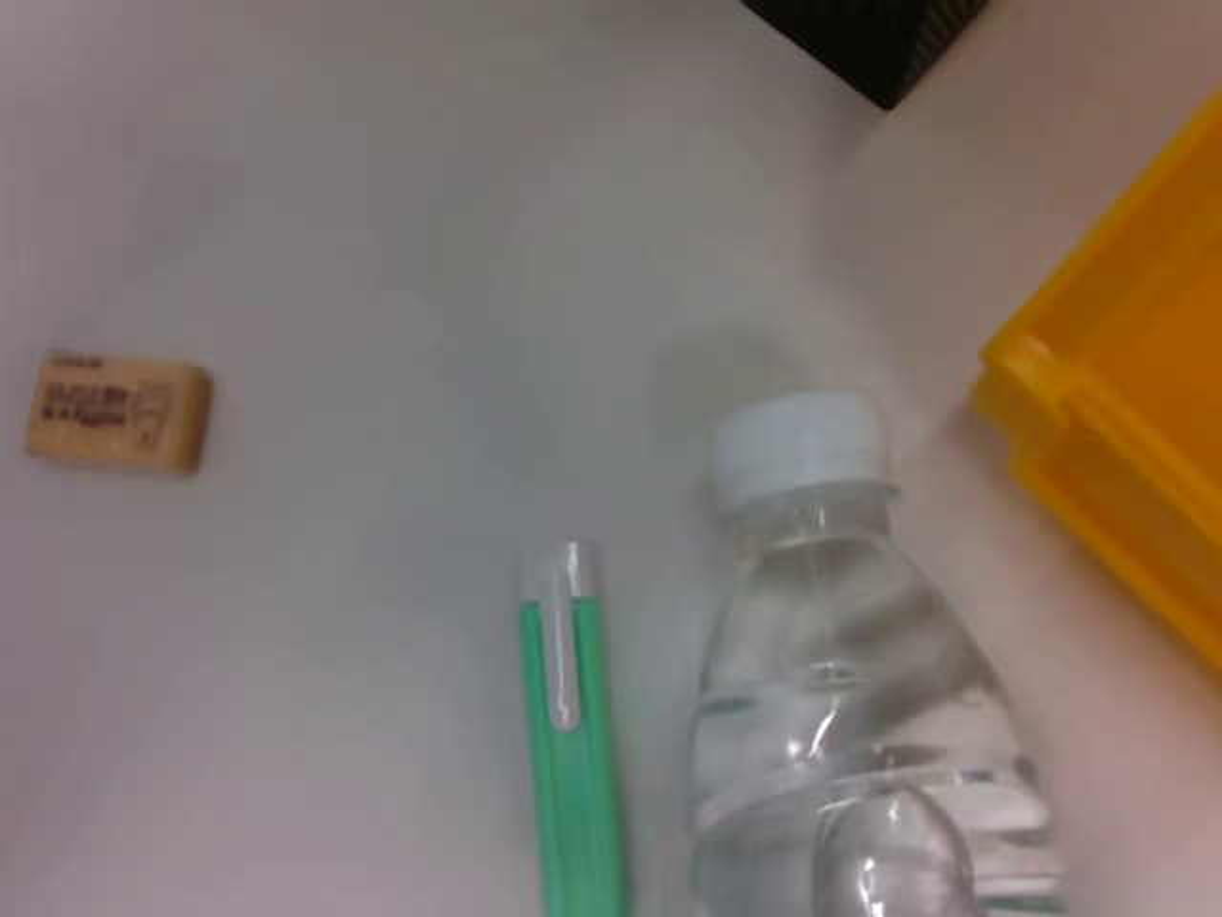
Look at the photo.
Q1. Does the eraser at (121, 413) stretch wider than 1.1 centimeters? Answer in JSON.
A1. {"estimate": true}

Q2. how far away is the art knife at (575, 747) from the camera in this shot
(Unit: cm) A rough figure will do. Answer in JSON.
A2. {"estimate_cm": 22}

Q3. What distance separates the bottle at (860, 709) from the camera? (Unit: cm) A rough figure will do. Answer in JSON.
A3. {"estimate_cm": 20}

